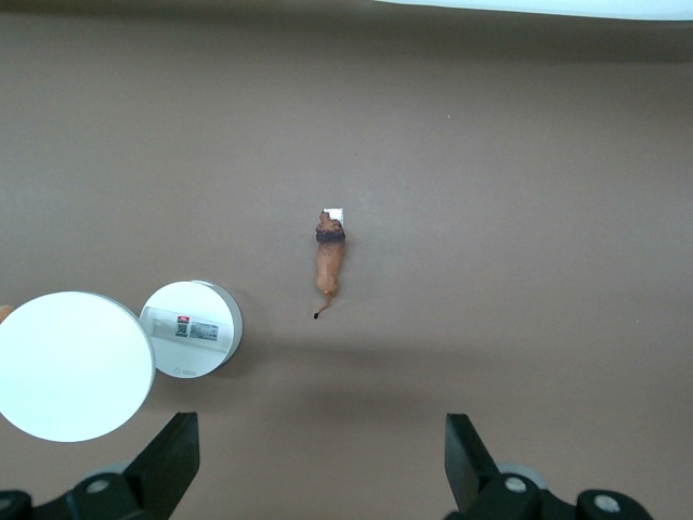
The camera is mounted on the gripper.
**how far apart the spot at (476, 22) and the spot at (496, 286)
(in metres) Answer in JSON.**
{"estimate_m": 0.335}

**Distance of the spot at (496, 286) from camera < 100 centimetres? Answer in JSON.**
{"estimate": true}

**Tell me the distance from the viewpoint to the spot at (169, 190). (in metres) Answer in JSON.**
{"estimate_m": 0.534}

